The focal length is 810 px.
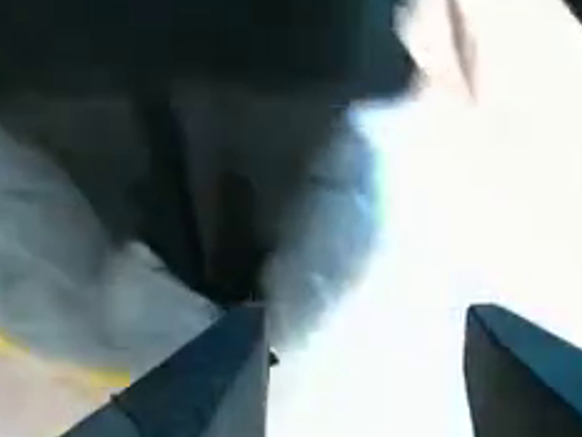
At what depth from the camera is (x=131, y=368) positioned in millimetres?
143

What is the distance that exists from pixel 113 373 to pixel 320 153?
0.05m

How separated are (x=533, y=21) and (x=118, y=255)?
0.27 metres

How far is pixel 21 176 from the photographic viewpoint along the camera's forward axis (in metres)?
0.15

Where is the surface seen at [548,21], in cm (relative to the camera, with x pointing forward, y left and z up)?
(36.4, -11.7, 9.0)

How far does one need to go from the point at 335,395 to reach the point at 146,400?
17.0 centimetres

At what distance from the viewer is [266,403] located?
8.1 cm

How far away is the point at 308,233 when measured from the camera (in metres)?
0.15

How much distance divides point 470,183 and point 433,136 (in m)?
0.03

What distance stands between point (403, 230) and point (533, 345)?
195 millimetres

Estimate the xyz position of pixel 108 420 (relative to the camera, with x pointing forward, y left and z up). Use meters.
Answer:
(0.074, 0.017, -0.018)

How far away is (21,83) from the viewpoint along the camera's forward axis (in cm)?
8.3

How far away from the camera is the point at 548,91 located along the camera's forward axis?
0.34m

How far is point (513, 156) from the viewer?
31.2cm

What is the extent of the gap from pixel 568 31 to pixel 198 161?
0.27 metres

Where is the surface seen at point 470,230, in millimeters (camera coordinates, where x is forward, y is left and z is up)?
(287, -64, -4)

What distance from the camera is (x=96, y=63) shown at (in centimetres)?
8.2

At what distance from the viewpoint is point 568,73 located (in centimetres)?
34.5
